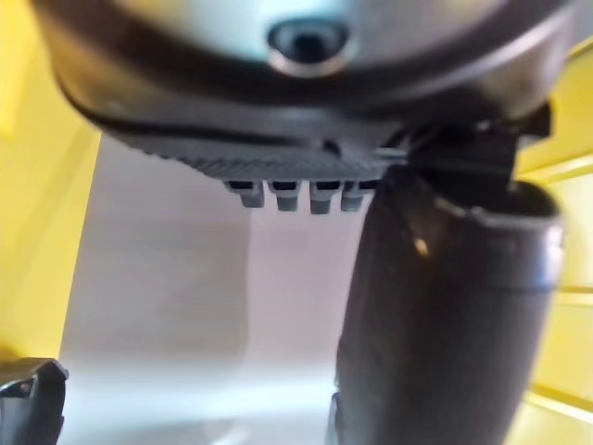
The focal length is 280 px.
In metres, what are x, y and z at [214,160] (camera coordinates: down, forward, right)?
(-0.018, 0.064, -0.022)

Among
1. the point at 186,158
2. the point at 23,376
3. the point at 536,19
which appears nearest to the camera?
the point at 536,19

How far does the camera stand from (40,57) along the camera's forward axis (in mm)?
193

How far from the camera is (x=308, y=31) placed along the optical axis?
0.042 meters

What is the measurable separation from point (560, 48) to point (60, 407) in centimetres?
41.2

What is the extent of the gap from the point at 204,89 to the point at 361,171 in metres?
0.037

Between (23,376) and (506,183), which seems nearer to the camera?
(506,183)

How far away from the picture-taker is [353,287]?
6.0cm

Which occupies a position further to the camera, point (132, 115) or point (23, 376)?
point (23, 376)

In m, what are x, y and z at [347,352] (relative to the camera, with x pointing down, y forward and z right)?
(0.026, 0.064, 0.009)

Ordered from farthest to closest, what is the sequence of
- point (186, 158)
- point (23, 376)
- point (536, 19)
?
point (23, 376)
point (186, 158)
point (536, 19)

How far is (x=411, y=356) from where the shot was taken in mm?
48

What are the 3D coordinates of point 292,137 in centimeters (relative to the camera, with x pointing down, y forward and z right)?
(-2.0, 5.6, -0.3)

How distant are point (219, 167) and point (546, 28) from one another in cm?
6.6

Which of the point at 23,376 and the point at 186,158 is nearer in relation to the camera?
the point at 186,158

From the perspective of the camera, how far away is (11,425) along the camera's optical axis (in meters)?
0.186

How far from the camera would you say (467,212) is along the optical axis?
0.040m

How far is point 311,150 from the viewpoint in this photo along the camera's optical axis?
63mm

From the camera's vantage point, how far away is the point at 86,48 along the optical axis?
0.041 m

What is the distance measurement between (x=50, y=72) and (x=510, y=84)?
30.0cm

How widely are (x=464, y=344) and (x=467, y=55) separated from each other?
4.4cm

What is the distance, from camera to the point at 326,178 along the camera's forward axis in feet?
0.247

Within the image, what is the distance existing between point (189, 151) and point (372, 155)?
38 mm
